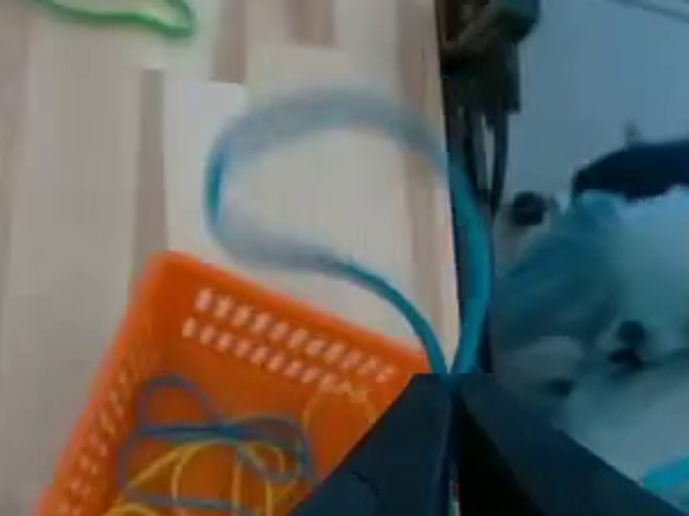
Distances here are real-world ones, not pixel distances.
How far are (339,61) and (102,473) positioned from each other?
209mm

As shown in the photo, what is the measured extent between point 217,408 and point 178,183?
94 mm

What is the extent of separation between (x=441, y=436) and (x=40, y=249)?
239mm

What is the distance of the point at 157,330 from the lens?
26.6 cm

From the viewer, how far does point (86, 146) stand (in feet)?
0.997

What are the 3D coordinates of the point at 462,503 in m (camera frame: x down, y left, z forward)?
(0.031, -0.015, 0.093)

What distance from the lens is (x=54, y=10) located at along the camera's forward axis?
0.317m

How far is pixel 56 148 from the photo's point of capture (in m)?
0.300

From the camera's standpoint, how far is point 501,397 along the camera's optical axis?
0.095 metres

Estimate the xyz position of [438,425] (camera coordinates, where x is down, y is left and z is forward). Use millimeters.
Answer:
(19, -11, 86)

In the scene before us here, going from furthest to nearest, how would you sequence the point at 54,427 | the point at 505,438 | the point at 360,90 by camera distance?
the point at 360,90 > the point at 54,427 > the point at 505,438

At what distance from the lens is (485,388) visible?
0.325 feet

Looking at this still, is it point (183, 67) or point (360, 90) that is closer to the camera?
point (183, 67)

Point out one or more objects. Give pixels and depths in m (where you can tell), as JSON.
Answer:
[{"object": "orange bin", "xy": [213, 431], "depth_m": 0.284}, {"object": "blue rubber band", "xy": [337, 203]}]

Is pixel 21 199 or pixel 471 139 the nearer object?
pixel 21 199

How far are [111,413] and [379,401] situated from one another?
0.098m

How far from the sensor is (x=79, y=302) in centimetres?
28.5

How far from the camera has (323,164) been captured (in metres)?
0.336
